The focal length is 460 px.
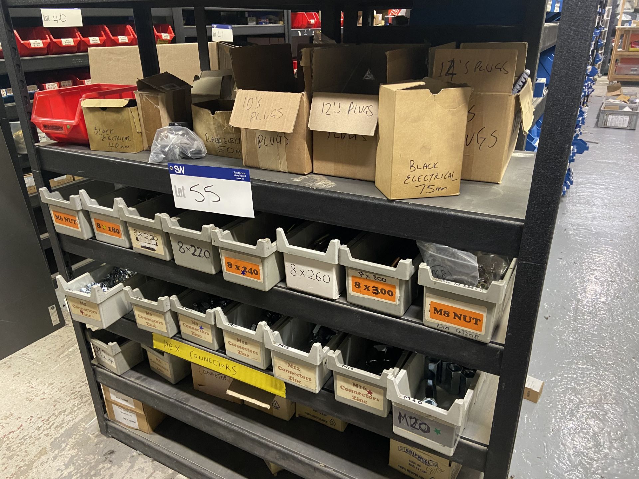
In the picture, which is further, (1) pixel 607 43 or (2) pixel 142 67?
(1) pixel 607 43

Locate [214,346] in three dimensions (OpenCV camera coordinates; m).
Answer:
(-0.30, 0.30, 1.29)

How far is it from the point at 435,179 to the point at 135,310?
98 centimetres

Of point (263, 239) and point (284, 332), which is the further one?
point (284, 332)

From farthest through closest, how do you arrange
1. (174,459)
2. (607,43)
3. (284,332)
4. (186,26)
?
1. (607,43)
2. (186,26)
3. (174,459)
4. (284,332)

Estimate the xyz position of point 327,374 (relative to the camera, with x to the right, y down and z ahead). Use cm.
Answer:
(2, 35, 118)

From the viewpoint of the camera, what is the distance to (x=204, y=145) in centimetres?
122

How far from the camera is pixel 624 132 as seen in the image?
5.64 metres

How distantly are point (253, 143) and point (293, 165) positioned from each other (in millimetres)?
109

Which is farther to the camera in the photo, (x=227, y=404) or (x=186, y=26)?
(x=186, y=26)

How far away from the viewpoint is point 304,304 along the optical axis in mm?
1079

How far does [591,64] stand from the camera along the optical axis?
3.66 metres

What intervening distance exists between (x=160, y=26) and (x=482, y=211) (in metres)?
2.86

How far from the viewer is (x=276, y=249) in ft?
3.51

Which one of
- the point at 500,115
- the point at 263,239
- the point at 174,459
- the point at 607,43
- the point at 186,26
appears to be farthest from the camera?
the point at 607,43

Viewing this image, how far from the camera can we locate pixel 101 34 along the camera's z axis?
9.05ft

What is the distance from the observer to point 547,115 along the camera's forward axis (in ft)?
2.27

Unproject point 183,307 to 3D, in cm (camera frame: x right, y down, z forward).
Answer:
(-38, 19, 129)

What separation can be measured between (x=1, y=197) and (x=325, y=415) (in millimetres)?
1726

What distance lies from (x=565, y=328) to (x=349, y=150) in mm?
1786

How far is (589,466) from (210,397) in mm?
1285

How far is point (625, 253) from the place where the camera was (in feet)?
9.47

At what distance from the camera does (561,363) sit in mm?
2002
